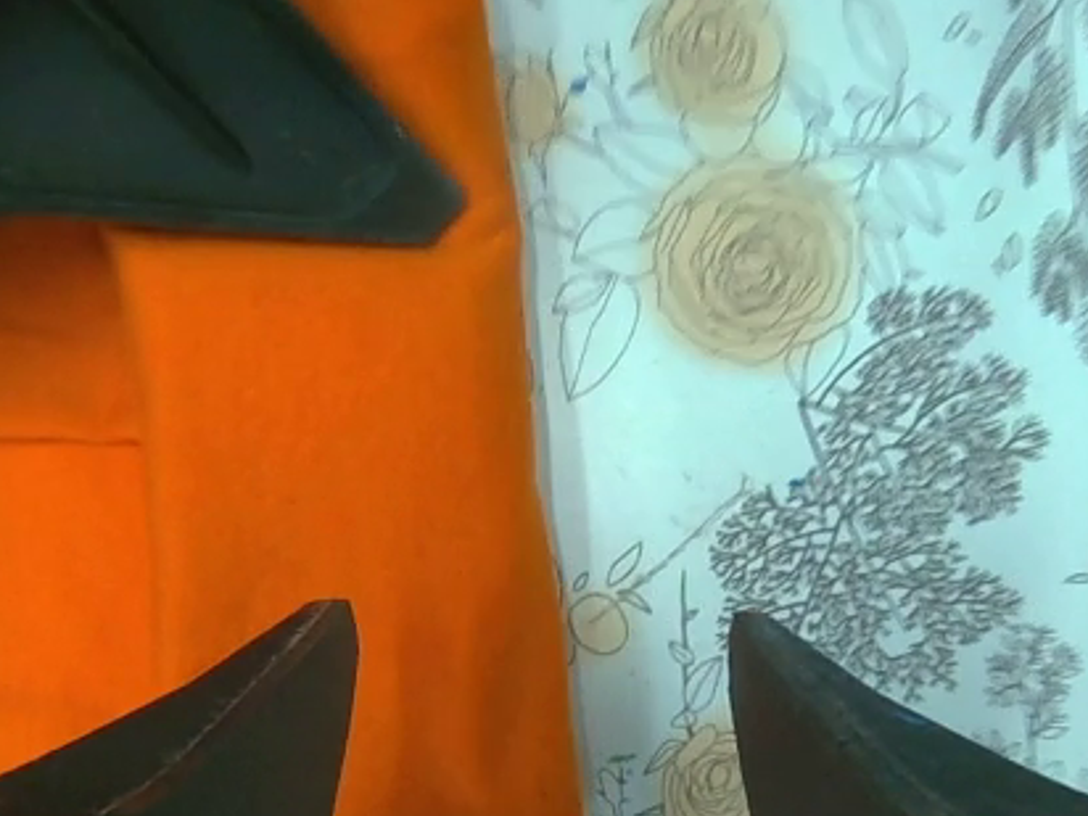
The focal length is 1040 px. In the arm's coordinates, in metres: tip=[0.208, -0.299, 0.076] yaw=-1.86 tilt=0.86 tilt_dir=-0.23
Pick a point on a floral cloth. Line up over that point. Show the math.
Floral cloth: pixel (917, 165)
Where the gripper would land: (555, 596)
Offset right in the picture ≈ 0.069 m
Offset up in the picture ≈ 0.083 m
Picture right, in the arm's axes = (cos(yaw), sin(yaw)) = (cos(-1.86), sin(-1.86)) = (-0.285, -0.958)
Picture up, in the arm's axes = (-sin(yaw), cos(yaw)) = (0.958, -0.285)
Move = offset right × picture right + offset up × picture up = 0.069 × (-0.285, -0.958) + 0.083 × (0.958, -0.285) = (0.060, -0.090) m
Goal = tip + move = (0.208, -0.299) + (0.060, -0.090) = (0.268, -0.389) m
Length of the move = √(0.060² + (-0.090)²) = 0.108 m
Lined up before moving (within 0.02 m)? 0.108 ≥ 0.02, so no
